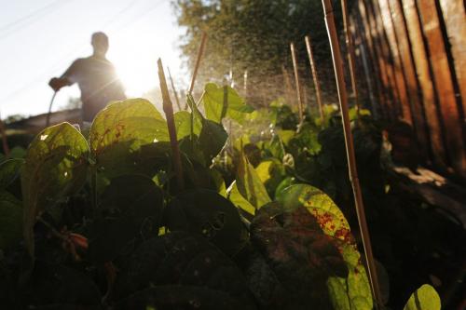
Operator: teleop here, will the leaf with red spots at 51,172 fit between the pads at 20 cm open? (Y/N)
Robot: Y
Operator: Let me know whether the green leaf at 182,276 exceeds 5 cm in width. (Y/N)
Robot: Y
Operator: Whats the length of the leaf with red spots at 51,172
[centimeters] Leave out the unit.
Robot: 14.9
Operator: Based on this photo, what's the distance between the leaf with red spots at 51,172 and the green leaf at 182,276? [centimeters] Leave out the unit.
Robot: 19.9
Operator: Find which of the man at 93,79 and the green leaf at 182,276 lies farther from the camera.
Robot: man
